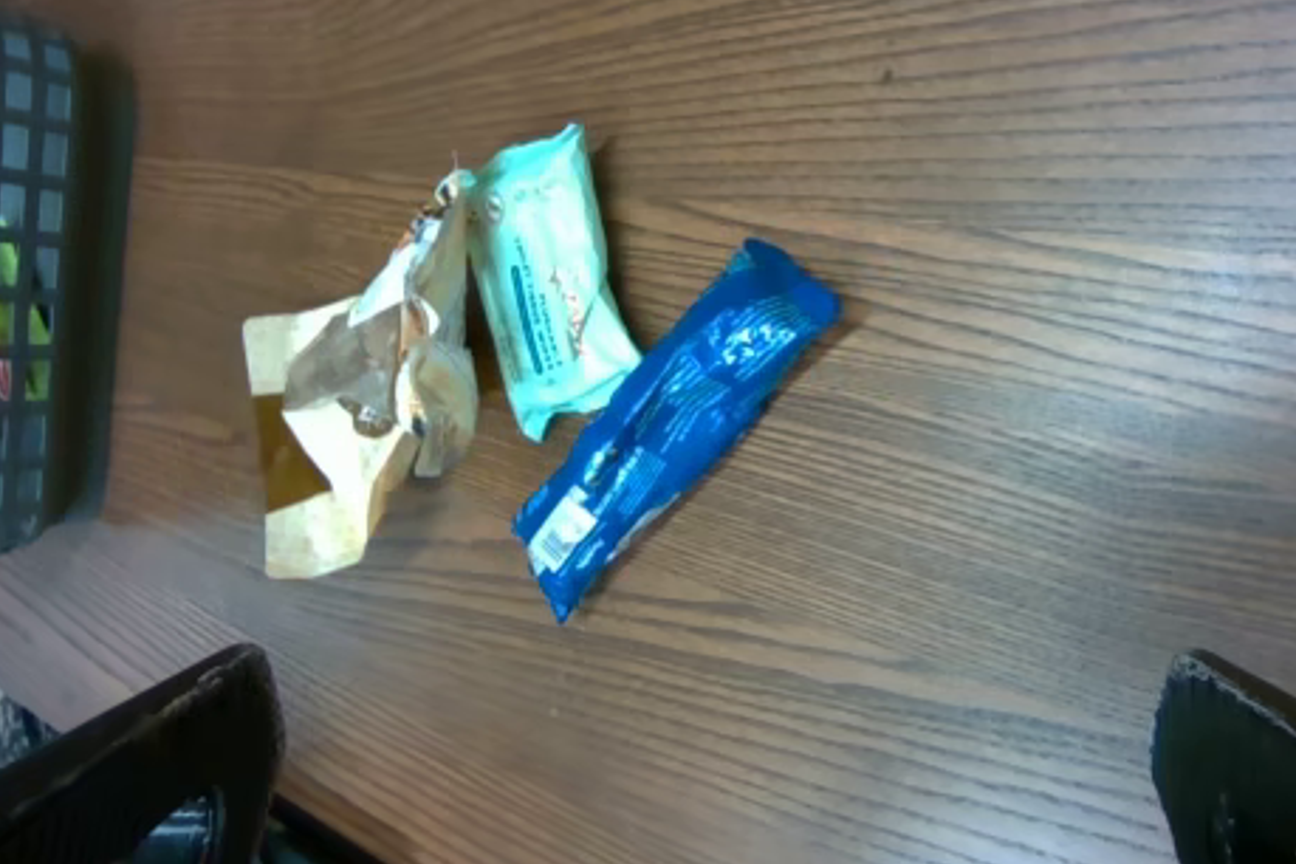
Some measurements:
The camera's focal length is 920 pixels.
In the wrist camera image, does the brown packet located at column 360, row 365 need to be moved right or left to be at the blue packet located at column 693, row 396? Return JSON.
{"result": "right"}
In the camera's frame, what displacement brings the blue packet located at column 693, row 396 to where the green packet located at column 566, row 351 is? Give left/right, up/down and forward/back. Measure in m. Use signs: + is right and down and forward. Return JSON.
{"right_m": -0.057, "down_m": -0.018, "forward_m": 0.048}
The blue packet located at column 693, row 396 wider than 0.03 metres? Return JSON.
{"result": true}
